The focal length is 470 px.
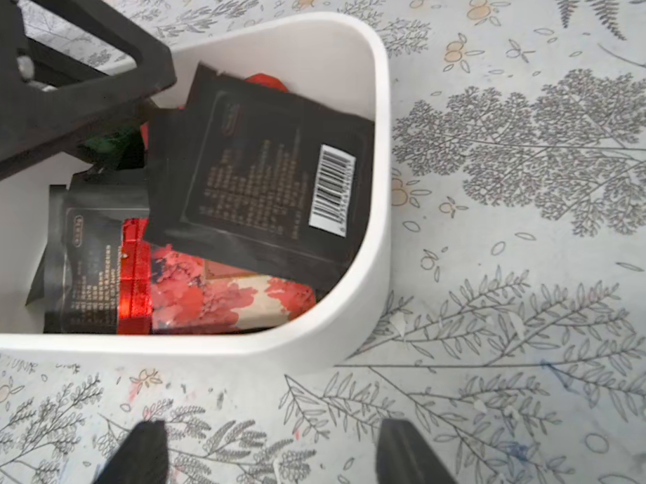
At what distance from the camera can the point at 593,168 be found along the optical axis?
8.66 inches

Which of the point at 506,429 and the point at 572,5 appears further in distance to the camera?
the point at 572,5

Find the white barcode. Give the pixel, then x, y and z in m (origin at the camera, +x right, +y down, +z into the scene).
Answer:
[334, 190], at (0.004, -0.021, 0.195)

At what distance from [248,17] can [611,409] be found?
327 mm

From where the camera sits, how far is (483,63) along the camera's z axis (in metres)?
0.27

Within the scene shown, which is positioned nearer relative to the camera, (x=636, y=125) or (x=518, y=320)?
(x=518, y=320)

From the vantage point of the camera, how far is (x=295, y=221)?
0.19 meters

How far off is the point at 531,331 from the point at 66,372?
0.748 ft

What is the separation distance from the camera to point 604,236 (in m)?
0.21

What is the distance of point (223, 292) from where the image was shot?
0.18 meters

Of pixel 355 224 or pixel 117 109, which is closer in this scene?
pixel 117 109

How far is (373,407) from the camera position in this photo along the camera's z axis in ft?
0.66

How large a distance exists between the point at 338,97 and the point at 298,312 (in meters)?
0.12

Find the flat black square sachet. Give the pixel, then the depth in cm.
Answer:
(246,193), 19.0 cm

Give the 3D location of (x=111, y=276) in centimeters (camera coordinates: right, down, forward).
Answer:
(-10.3, 1.5, 22.3)

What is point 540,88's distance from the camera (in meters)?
0.25

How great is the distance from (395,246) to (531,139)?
3.22 inches

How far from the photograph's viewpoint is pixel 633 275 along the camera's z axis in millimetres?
197

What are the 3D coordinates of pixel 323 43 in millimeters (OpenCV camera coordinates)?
(0, -95, 233)
